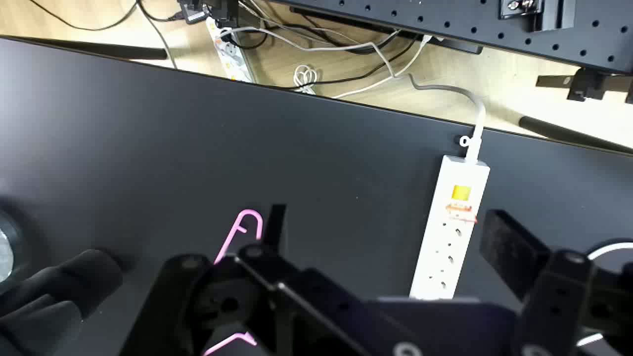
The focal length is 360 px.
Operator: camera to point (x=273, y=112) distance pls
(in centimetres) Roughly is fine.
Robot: 50 centimetres
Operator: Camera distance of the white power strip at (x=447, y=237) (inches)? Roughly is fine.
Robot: 20 inches
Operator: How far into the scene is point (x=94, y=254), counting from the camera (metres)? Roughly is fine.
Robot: 0.57 metres
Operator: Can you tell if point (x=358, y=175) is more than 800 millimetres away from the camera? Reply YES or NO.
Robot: NO
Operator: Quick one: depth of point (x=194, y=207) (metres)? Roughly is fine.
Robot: 0.56 metres
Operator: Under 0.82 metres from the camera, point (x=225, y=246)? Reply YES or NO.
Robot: YES
